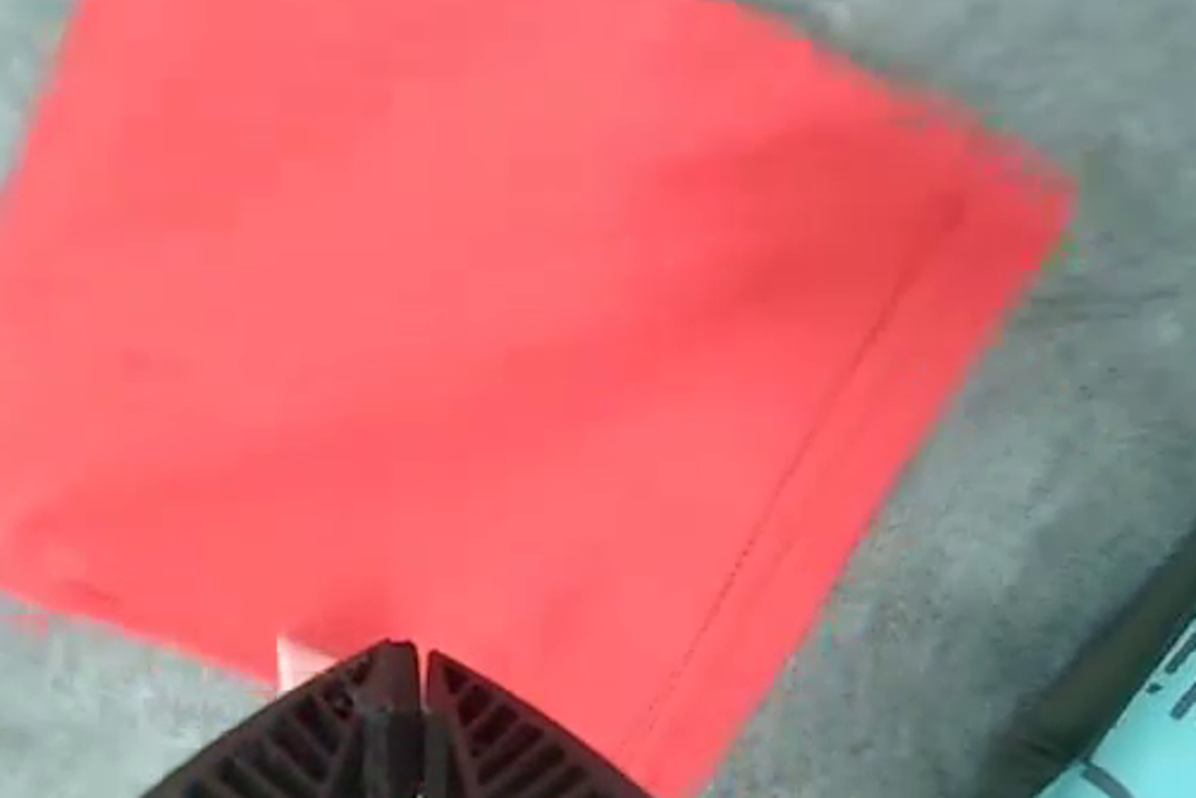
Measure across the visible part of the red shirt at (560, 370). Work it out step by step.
Physical span ≈ 18.8 cm
Edges: (26, 144), (879, 505)
Span in the image = sqrt((879 - 26)^2 + (505 - 144)^2) = 926 px
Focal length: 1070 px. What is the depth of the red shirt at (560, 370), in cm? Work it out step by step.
Distance = focal length * physical span / span in the image = 1070 * 18.8 / 926 = 21.7 cm
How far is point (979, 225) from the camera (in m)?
0.213
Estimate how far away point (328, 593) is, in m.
0.237
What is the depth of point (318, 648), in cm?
24.1
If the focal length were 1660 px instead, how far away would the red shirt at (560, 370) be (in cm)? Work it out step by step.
Distance = focal length * physical span / span in the image = 1660 * 18.8 / 926 = 33.7 cm
